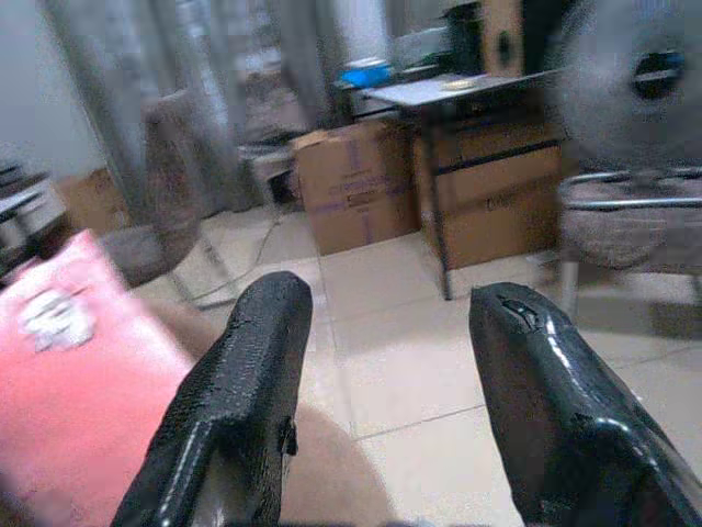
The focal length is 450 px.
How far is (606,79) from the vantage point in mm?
1000

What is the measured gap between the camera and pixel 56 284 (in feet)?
1.875

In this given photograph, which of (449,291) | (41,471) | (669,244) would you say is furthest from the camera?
(449,291)

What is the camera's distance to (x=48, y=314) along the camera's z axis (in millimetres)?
555

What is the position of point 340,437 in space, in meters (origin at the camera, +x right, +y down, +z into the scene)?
(-0.023, 0.275, 0.714)

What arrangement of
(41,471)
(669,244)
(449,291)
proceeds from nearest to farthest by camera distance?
(41,471), (669,244), (449,291)

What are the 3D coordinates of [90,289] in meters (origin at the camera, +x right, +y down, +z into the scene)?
(-0.345, 0.032, 0.584)

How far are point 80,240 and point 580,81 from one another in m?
1.077

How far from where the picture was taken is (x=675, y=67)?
36.34 inches

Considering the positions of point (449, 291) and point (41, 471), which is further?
point (449, 291)

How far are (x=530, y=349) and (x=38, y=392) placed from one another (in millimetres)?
628

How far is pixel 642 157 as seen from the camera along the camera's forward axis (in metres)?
1.080

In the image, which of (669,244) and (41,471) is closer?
(41,471)

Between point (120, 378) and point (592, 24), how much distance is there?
1151 millimetres

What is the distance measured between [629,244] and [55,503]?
112.7 cm

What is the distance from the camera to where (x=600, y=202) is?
3.513 feet

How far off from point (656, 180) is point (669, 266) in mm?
284

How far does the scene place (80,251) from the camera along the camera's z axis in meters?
0.602

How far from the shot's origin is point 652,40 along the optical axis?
93.9 cm

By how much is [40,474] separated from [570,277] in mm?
1108

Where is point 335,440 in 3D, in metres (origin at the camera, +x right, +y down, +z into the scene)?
(-0.031, 0.277, 0.707)

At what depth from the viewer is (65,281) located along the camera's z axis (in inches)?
22.66
